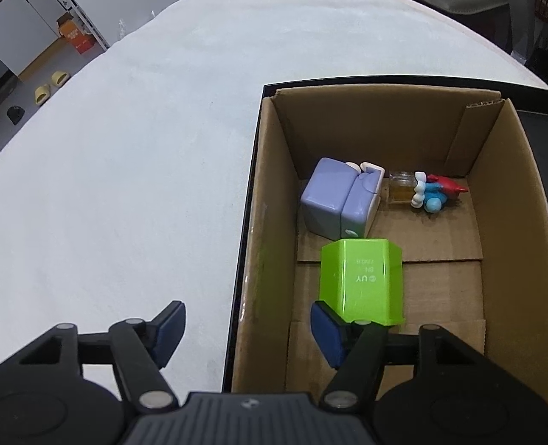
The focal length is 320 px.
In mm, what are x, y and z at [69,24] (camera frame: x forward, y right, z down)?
(1337, -1211, -1232)

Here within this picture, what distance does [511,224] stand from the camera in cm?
14.4

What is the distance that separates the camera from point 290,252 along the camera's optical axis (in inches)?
7.96

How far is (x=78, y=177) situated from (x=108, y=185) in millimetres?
66

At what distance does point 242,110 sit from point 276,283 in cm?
20.6

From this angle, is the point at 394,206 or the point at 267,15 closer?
the point at 394,206

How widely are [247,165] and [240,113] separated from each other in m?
0.068

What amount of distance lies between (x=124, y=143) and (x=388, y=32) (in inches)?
13.48

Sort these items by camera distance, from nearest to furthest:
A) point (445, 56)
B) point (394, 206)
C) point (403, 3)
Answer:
1. point (394, 206)
2. point (445, 56)
3. point (403, 3)

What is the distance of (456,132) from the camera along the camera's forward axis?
171 millimetres

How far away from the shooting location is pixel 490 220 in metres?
0.173

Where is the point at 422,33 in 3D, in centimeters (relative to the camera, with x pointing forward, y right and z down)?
(29.6, 18.2, -22.4)

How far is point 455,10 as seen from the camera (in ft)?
1.132

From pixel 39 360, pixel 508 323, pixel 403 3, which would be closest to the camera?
pixel 39 360

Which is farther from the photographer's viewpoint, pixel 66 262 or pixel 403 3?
pixel 403 3

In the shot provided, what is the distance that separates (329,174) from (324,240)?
0.050 metres

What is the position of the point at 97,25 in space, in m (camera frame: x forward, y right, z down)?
(1.036, -0.760, -0.892)

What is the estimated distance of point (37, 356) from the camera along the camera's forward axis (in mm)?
65

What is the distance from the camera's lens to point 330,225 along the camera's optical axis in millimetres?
198

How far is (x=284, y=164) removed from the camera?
0.193m

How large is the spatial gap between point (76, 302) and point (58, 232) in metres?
0.101

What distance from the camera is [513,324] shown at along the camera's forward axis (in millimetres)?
131

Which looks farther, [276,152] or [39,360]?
[276,152]
